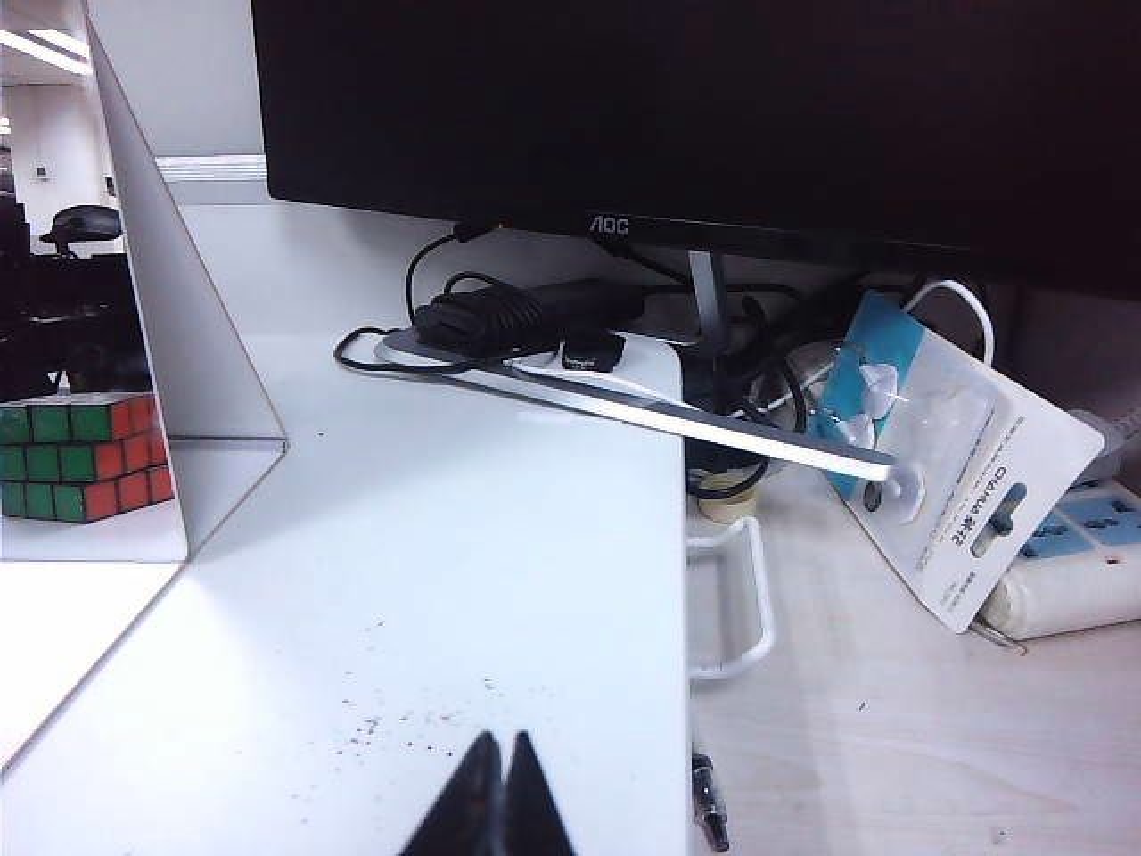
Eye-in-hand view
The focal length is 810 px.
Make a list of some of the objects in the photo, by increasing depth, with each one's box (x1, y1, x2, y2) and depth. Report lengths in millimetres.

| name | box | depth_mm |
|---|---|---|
| white power strip | [981, 480, 1141, 640] | 347 |
| rubik's cube | [0, 392, 173, 523] | 352 |
| black computer monitor | [253, 0, 1141, 287] | 367 |
| white plastic handle | [686, 517, 776, 681] | 382 |
| tape roll | [697, 473, 758, 524] | 440 |
| black power adapter | [414, 278, 645, 358] | 487 |
| black cable | [724, 271, 866, 383] | 543 |
| black cable | [686, 298, 808, 499] | 567 |
| black cable | [595, 239, 806, 301] | 586 |

